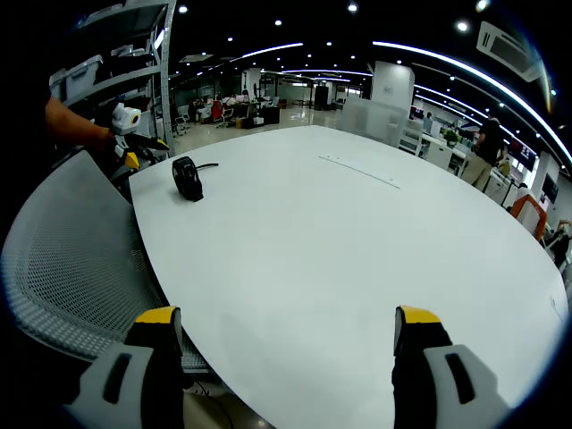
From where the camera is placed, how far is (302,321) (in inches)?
7.71

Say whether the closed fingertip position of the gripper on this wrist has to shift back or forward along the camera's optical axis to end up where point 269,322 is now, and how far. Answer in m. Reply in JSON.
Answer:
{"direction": "forward", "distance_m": 0.067}

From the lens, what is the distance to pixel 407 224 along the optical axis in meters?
0.352

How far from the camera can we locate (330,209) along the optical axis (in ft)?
1.241

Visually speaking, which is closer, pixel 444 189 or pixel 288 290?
pixel 288 290

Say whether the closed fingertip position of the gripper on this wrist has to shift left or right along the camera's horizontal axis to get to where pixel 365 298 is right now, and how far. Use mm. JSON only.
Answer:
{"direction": "right", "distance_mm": 98}

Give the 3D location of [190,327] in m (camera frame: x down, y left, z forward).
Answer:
(0.125, 0.115, 0.173)

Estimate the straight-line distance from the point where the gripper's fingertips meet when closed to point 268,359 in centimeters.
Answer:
9.2

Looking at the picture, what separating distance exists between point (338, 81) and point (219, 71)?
4087 millimetres

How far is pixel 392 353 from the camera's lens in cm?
15.5

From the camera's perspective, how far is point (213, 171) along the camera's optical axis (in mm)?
507

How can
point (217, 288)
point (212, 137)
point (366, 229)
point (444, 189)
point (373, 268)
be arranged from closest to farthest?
1. point (217, 288)
2. point (373, 268)
3. point (366, 229)
4. point (444, 189)
5. point (212, 137)

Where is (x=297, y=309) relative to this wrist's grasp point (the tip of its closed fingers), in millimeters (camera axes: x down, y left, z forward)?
(44, -6, 82)

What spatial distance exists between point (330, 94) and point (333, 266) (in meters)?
6.778

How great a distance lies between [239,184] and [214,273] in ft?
0.857

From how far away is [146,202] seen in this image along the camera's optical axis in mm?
373

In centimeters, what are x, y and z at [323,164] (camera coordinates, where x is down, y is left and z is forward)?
(-17.8, -11.1, 57.6)

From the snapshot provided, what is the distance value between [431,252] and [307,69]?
7154mm

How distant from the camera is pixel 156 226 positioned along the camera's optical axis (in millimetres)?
308

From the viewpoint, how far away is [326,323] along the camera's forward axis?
19.4cm

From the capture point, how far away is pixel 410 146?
224.4 centimetres

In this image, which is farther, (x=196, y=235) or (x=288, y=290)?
(x=196, y=235)

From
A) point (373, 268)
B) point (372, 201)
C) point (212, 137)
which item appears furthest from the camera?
point (212, 137)

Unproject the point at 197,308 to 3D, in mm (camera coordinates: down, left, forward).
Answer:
(109, 113, 195)

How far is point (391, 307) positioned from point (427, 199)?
1.358 ft

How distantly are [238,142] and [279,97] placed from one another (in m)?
5.407

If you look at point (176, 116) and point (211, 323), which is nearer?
point (211, 323)
